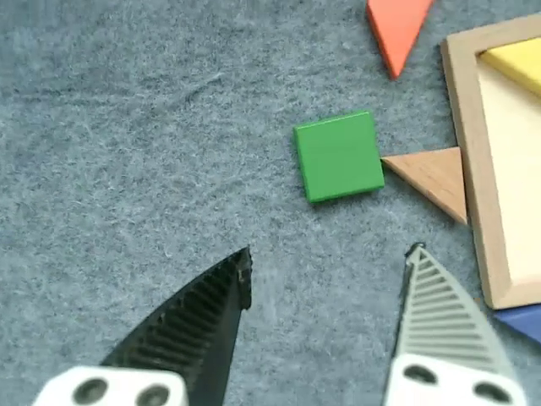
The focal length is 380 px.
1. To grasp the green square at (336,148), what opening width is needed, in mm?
34 millimeters
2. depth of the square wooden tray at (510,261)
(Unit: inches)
6.8 inches
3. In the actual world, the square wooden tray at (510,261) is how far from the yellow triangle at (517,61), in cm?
8.8 centimeters
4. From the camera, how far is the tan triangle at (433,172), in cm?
16.9 centimeters
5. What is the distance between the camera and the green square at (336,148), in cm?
17.1 centimeters
